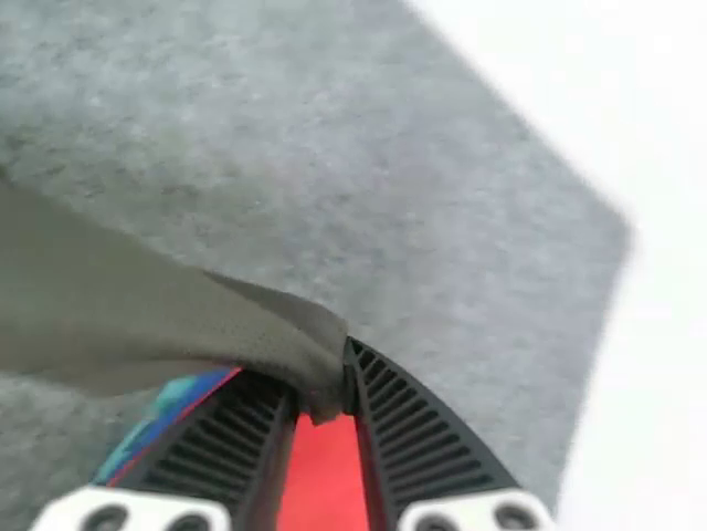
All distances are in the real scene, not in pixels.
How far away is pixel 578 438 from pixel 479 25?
36.7 centimetres

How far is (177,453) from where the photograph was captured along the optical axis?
88mm

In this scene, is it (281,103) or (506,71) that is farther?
(506,71)

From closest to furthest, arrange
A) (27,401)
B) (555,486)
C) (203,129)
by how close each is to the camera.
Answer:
(27,401) → (203,129) → (555,486)

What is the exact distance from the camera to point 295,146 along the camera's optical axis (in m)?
0.310

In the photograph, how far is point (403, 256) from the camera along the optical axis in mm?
355

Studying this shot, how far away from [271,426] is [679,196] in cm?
51.4

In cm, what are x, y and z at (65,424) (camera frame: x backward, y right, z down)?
(-24.3, -14.5, 7.7)

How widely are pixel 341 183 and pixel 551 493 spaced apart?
0.331m

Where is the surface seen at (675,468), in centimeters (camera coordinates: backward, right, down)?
(-48.3, 30.1, 19.6)

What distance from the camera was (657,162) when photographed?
46.4 centimetres

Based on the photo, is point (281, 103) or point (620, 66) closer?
point (281, 103)

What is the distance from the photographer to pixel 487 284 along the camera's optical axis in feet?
1.315

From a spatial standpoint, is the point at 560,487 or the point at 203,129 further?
the point at 560,487

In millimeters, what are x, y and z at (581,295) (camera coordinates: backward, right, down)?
(-466, 202, 28)

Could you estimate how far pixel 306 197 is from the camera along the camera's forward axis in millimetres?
314

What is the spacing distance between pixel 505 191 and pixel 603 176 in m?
0.138

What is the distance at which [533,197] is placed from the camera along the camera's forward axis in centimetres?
43.0

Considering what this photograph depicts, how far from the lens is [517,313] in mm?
420

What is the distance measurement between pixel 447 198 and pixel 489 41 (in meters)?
0.126

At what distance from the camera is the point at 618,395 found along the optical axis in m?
0.490

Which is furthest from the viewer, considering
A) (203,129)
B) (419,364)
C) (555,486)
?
(555,486)
